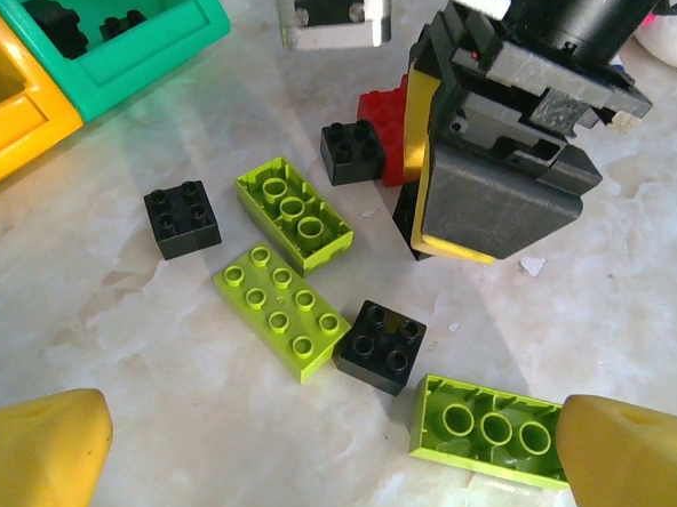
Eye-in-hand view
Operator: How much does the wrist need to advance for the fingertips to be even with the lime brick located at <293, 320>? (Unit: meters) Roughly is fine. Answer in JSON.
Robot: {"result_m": 0.10}
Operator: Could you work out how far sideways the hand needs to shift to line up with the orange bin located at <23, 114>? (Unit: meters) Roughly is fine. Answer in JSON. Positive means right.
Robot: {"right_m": -0.16}
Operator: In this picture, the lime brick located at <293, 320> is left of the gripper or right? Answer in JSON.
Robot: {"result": "left"}
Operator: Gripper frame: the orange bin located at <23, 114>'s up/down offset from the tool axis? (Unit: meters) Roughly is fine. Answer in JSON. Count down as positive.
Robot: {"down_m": -0.04}
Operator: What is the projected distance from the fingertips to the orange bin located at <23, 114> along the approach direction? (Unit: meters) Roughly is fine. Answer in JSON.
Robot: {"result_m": 0.17}
